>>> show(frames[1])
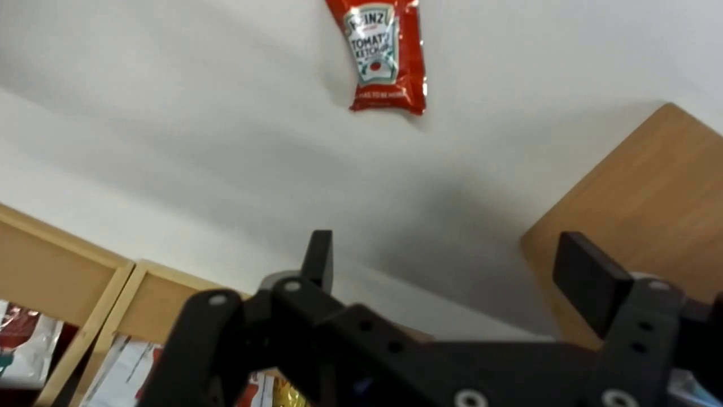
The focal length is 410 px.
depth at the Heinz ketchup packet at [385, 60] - 0.185 m.
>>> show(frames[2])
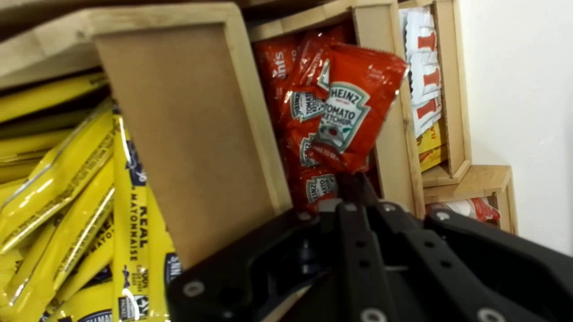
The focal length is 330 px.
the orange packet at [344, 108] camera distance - 0.141 m.
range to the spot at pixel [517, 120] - 0.299 m.
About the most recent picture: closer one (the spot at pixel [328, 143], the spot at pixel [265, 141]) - The spot at pixel [265, 141].
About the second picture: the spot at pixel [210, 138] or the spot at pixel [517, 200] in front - The spot at pixel [210, 138].
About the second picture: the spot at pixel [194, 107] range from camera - 0.111 m.
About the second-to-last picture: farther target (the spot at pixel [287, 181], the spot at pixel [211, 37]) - The spot at pixel [287, 181].
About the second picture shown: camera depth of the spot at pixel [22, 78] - 0.112 m.
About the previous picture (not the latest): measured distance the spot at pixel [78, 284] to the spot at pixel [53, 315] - 0.021 m.
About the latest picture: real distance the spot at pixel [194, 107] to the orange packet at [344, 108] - 0.063 m.
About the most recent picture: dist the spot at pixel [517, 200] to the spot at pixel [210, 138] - 0.331 m.
